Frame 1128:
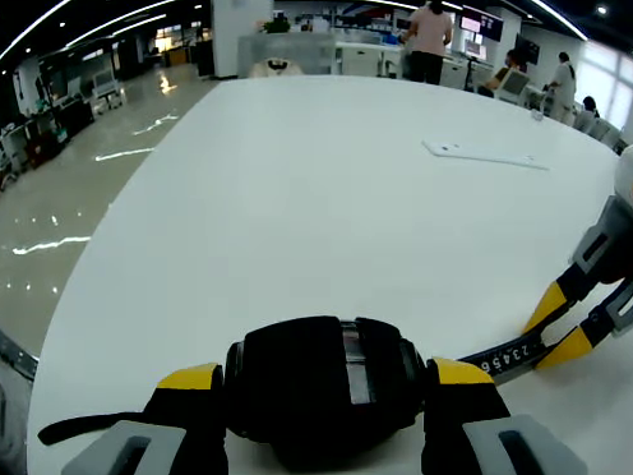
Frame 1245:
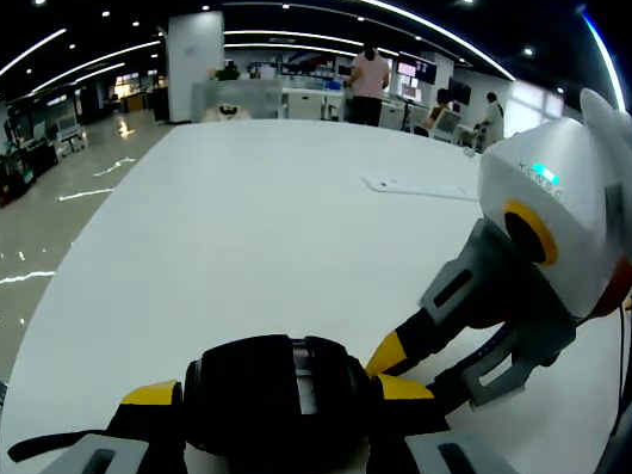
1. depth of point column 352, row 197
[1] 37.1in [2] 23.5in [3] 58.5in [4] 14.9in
4
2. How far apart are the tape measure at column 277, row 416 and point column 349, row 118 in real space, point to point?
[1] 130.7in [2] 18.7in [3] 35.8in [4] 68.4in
1
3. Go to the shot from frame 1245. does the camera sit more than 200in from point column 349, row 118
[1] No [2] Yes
1
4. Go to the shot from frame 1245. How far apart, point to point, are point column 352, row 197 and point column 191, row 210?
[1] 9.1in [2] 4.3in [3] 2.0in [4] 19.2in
1
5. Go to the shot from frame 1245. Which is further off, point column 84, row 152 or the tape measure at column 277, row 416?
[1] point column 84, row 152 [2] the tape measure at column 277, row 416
1
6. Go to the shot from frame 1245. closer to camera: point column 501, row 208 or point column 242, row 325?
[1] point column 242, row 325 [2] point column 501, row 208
2
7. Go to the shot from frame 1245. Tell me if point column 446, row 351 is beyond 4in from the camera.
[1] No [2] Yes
2
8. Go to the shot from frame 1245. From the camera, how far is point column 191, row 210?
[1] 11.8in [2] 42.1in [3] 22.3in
1
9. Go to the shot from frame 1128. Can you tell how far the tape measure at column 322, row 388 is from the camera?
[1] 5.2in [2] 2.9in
2
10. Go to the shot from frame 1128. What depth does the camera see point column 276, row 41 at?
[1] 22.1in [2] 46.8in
2
